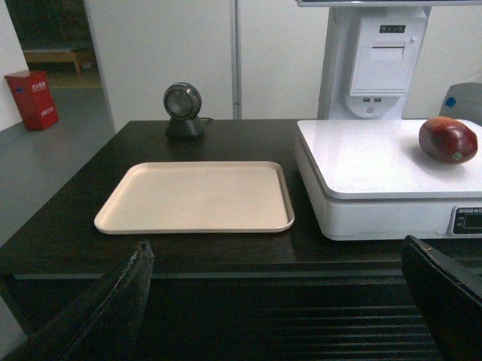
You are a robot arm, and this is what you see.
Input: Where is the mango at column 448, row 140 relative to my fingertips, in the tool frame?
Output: Right: 26.1 centimetres, down: 8.2 centimetres, forward: 30.0 centimetres.
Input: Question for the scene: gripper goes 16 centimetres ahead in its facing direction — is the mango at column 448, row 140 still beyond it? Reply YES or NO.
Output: YES.
